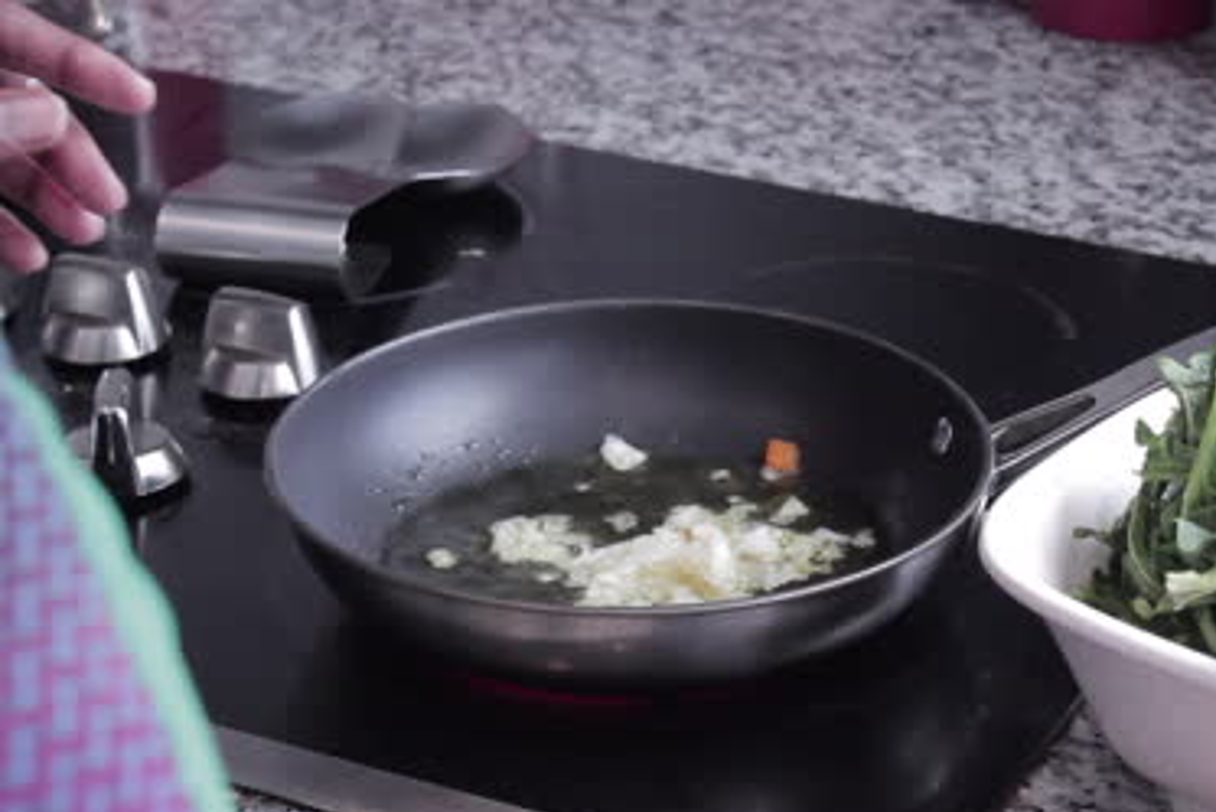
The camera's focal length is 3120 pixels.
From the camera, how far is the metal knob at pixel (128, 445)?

1.126 meters

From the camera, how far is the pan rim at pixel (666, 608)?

0.951 meters

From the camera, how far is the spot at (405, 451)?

1.143 meters

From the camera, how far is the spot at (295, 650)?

1.043 meters

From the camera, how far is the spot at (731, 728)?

1.001 meters

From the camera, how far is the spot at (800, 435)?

1.167 meters

